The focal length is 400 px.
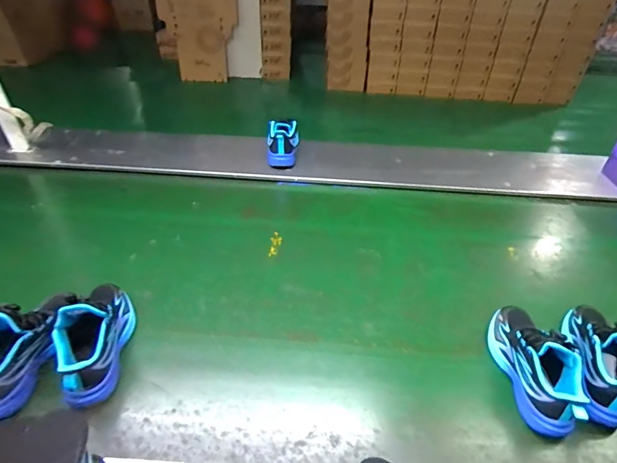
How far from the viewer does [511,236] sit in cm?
106.7

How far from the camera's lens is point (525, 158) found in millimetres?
1348

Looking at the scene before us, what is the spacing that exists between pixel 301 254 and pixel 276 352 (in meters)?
0.272

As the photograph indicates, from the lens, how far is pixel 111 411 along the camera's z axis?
27.03 inches

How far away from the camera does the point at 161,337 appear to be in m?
0.804

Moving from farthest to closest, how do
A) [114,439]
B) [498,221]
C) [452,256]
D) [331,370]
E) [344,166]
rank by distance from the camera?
[344,166] → [498,221] → [452,256] → [331,370] → [114,439]

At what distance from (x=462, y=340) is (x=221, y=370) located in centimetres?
47.7

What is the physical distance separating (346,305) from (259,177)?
52.5 centimetres

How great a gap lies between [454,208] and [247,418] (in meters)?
0.801

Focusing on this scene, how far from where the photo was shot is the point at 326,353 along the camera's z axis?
782 mm

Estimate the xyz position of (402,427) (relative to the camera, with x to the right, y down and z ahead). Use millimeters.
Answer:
(160, 332, 686)

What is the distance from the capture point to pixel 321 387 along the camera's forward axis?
0.730 m

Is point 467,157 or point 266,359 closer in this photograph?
point 266,359

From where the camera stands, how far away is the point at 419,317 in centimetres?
85.5

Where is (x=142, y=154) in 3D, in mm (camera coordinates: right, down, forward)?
(-482, -224, 1179)

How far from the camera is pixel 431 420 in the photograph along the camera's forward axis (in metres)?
0.706

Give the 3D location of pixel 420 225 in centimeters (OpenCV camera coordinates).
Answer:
(30.1, -1.6, 108.9)

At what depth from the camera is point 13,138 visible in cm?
122.0

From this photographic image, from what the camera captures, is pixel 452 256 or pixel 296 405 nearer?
pixel 296 405

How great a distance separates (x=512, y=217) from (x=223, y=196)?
0.812 metres

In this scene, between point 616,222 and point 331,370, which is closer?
point 331,370

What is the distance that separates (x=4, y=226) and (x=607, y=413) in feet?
4.861

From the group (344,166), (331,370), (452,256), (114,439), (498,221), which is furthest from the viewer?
(344,166)
